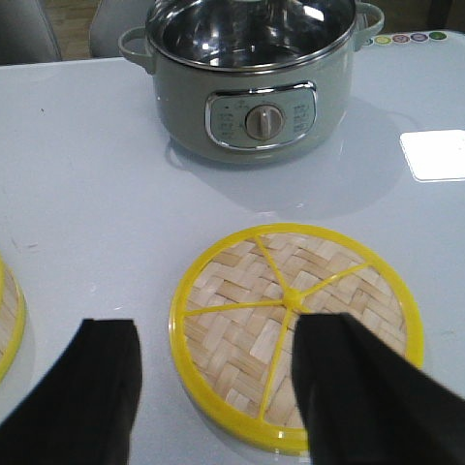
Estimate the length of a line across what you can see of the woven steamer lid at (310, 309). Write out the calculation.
Physical size ≈ 22.0 cm
Edge pixels: (193, 398), (379, 257)
Apparent size = √((379 - 193)² + (398 - 257)²) = 233 px
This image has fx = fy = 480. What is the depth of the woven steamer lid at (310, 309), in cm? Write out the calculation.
Depth = focal length × physical size / apparent size = 480 × 22.0 / 233 = 45.3 cm
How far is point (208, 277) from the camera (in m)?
0.458
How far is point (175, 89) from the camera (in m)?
0.528
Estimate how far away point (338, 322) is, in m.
0.103
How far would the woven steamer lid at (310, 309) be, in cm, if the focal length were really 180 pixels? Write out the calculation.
Depth = focal length × physical size / apparent size = 180 × 22.0 / 233 = 17.0 cm
